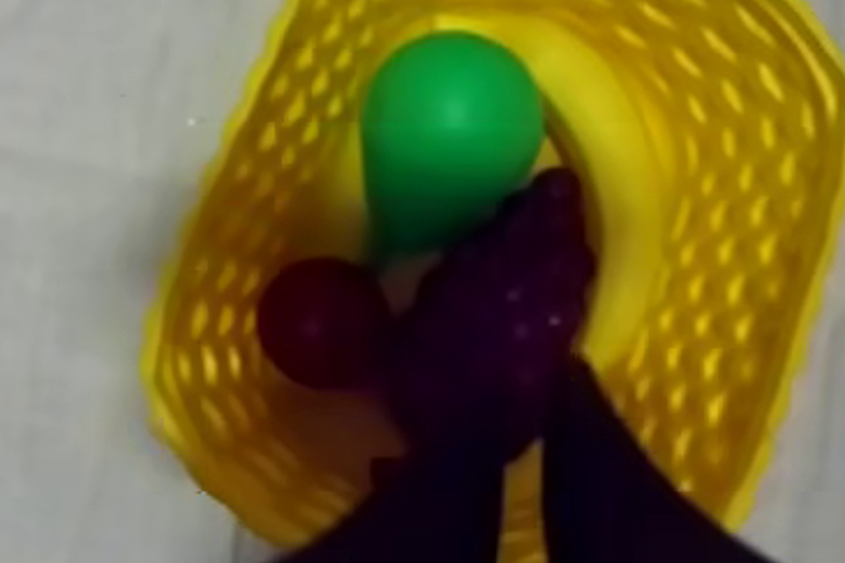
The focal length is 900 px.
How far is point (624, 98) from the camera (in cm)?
33.3
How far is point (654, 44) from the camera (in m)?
0.33
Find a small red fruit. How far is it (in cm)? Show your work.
Position in the image: (326, 317)
Edge pixels: (323, 259), (323, 388)
Size in pixels = 388 − 259 = 129 px
True size ≈ 4.3 cm
Depth = focal length × true size ÷ size in pixels = 900 × 4.3 ÷ 129 = 30.0 cm
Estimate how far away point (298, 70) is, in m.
0.26
